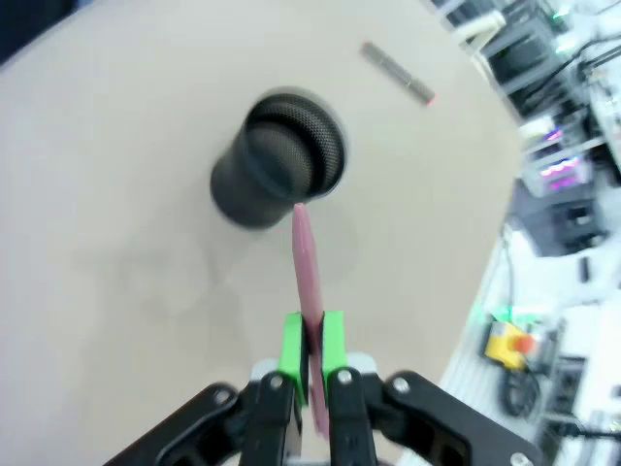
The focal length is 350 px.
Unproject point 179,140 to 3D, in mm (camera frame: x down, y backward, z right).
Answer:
(-93, -301, -122)

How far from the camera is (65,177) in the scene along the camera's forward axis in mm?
246

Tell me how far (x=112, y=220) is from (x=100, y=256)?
0.032m

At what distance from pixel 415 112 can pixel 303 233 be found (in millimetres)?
406

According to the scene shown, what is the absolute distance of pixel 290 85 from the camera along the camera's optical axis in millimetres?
368

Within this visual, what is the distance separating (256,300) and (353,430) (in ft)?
0.776

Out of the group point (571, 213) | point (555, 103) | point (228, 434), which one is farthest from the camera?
point (571, 213)

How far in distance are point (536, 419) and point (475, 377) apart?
342 millimetres

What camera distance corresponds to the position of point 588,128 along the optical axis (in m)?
1.772

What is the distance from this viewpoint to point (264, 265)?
12.67 inches

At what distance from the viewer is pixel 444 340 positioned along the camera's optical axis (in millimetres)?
414

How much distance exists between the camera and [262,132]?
0.936 feet

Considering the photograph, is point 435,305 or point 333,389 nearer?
point 333,389

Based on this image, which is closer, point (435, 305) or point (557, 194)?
point (435, 305)

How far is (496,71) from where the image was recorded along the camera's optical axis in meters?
2.060

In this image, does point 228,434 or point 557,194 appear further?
point 557,194

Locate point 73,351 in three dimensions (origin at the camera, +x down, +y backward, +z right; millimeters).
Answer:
(90, -228, -192)

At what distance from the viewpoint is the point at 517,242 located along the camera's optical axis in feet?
2.484

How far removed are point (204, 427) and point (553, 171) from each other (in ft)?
9.669

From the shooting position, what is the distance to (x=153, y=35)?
29.8 centimetres

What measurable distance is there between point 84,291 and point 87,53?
0.230 meters

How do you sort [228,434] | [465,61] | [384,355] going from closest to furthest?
[228,434]
[384,355]
[465,61]

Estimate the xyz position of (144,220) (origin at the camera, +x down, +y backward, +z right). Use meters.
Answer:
(-0.017, -0.276, -0.142)
